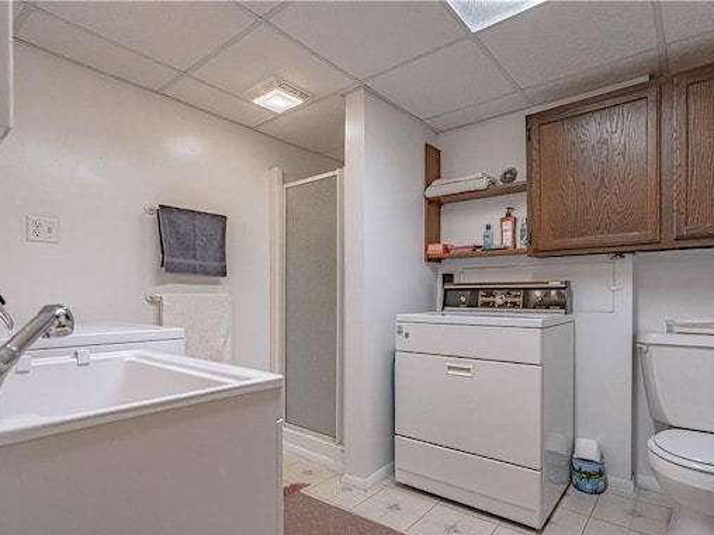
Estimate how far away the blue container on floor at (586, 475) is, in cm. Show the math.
Edges: (588, 460), (588, 494)
Real size ≈ 17.5 cm
Size in pixels = 494 - 460 = 34 px
Focal length ≈ 410 px
Distance from the camera = focal length * real size / size in pixels = 410 * 17.5 / 34 = 211.0 cm
